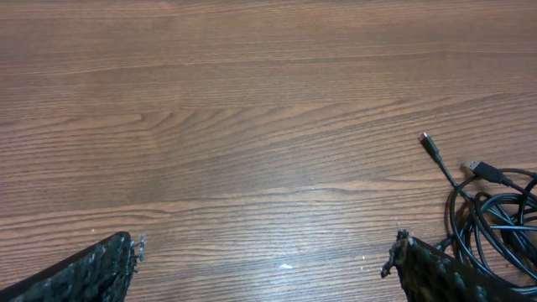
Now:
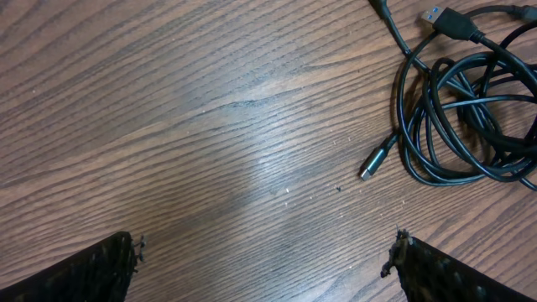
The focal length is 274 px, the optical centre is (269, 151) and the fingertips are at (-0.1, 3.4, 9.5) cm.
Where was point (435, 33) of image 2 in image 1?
[475, 177]
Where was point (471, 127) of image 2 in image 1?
[515, 248]
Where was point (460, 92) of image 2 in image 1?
[501, 220]
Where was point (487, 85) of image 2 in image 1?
[522, 219]
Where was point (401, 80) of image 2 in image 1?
[452, 202]
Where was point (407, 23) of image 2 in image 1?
[454, 167]
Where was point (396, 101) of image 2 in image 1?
[449, 216]
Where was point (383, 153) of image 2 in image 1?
[442, 248]
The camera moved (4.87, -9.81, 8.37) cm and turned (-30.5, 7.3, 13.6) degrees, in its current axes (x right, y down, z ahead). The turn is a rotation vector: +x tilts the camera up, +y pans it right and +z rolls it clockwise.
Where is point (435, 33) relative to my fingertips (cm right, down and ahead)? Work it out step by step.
Same point in image 1: (475, 177)
Lens distortion: small
Corrected for the turn = (475, 177) rotated by (30.5, -7.3, -13.6) degrees = (432, -23)
Parallax in y = -23 - 33 = -56 px
Pixels from centre = -23 - 151 = -174 px
Depth = (focal length · move down - pixels from centre · move ahead) / parallax = (274 · (-9.81) - (-174) · 8.37) / (-56) = (-2687.94 - (-1456.38)) / (-56) = -1231.56 / (-56) = 22.0 cm
Right of the camera ≈ 13.6 cm
Down from the camera ≈ -9.6 cm
From the fingertips = (right, down, depth) - fingertips = (13.6, -9.6, 22.0) - (-0.1, 3.4, 9.5) = (13.7, -13.0, 12.5) cm
Between the fingers? no
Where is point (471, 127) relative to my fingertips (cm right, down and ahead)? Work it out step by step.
Same point in image 1: (515, 248)
Lens distortion: small
Corrected for the turn = (515, 248) rotated by (30.5, -7.3, -13.6) degrees = (458, 45)
Parallax in y = 45 - 127 = -82 px
Pixels from centre = 45 - 151 = -106 px
Depth = (focal length · move down - pixels from centre · move ahead) / parallax = (274 · (-9.81) - (-106) · 8.37) / (-82) = (-2687.94 - (-887.22)) / (-82) = -1800.72 / (-82) = 22.0 cm
Right of the camera ≈ 16.5 cm
Down from the camera ≈ -1.9 cm
From the fingertips = (right, down, depth) - fingertips = (16.5, -1.9, 22.0) - (-0.1, 3.4, 9.5) = (16.6, -5.3, 12.5) cm
Between the fingers? no
